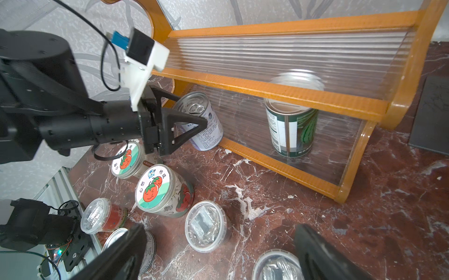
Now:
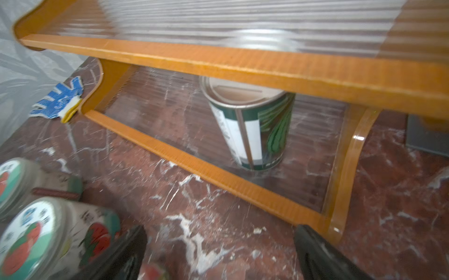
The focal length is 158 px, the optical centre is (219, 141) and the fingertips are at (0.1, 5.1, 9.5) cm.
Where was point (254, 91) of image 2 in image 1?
[295, 106]
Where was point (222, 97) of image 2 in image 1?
[277, 109]
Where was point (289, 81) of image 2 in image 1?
[314, 104]
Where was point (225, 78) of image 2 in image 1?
[281, 100]
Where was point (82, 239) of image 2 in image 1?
[179, 190]
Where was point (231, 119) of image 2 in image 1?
[280, 120]
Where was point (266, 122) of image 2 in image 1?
[301, 123]
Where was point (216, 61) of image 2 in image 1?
[277, 93]
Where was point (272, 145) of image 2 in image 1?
[304, 137]
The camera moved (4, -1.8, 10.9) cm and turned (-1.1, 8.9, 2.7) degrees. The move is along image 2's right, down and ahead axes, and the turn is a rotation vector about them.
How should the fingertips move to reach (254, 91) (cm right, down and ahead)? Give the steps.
Same point in image 1: (295, 106)
Lens distortion: small, but non-square pixels can throw off triangulation
Estimated depth: about 10.3 cm
Right of the camera: about 2.3 cm
Down from the camera: about -3.0 cm
Offset = (right, down, depth) - fingertips = (2.3, -3.0, 10.3) - (0.1, 5.1, 9.5) = (2.2, -8.1, 0.8) cm
If I closed now, would that point be between the fingertips? no
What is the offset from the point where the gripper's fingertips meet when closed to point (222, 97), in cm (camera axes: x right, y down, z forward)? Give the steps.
Same point in image 1: (277, 109)
Lens distortion: small
Without the rotation = (277, 109) rotated by (1.1, -8.9, -2.7) degrees = (249, 105)
Disparity in x = 249 - 222 = 27 px
Pixels from centre = 249 - 219 = 30 px
Depth = (focal length * move right - pixels from centre * move ahead) / disparity = (158 * 4 - 30 * 10.9) / 27 = (632 - 327) / 27 = 305 / 27 = 11.3 cm
Right of the camera: about 0.2 cm
Down from the camera: about -2.9 cm
Offset = (right, down, depth) - fingertips = (0.2, -2.9, 11.3) - (0.1, 5.1, 9.5) = (0.1, -8.0, 1.8) cm
If I closed now, would that point be between the fingertips? no
